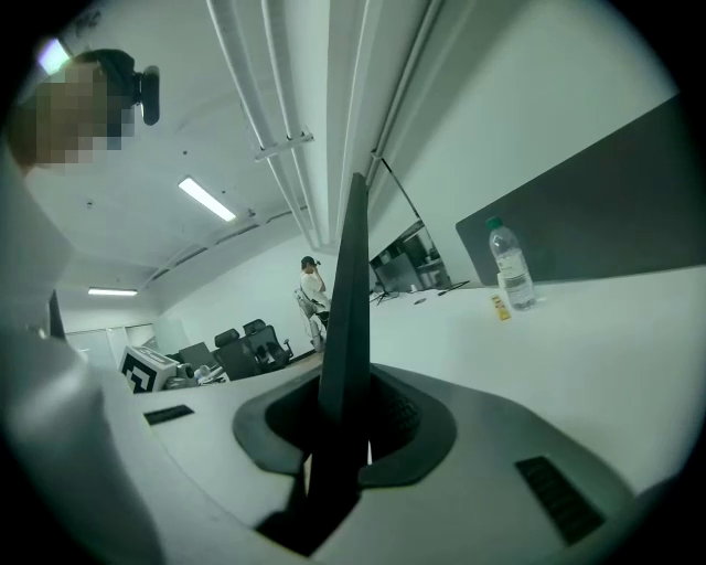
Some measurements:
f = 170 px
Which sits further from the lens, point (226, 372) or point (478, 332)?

Point (226, 372).

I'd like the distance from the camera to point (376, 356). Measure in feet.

Roughly 1.6 feet.

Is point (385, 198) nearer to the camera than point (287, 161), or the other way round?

Point (385, 198).

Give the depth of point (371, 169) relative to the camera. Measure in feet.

Roughly 4.2 feet.

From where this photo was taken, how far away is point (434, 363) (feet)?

Roughly 1.0 feet.

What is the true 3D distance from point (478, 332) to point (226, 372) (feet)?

Roughly 8.5 feet.

